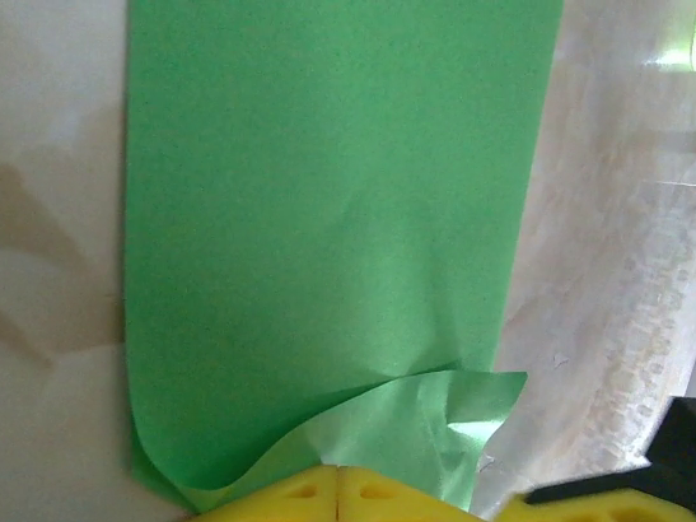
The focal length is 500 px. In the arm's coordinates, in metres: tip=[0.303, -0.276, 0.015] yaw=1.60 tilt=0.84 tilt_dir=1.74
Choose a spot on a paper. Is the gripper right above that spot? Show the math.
Paper: at (330, 229)
Going straight down, the gripper lands at: (328, 487)
Gap right in the image ≈ -0.001 m
Gap up in the image ≈ 0.049 m
Image right, in the arm's axes = (cos(yaw), sin(yaw)) = (cos(1.60), sin(1.60)) = (-0.029, 1.000)
Image up, in the arm's axes = (-sin(yaw), cos(yaw)) = (-1.000, -0.029)
Move = gap right × image right + gap up × image up = -0.001 × (-0.029, 1.000) + 0.049 × (-1.000, -0.029) = (-0.049, -0.002) m
Target = tip + move = (0.303, -0.276) + (-0.049, -0.002) = (0.254, -0.278) m
Distance to move = √((-0.049)² + (-0.002)²) = 0.049 m
Lined up (within 0.02 m)? 0.049 ≥ 0.02, so no
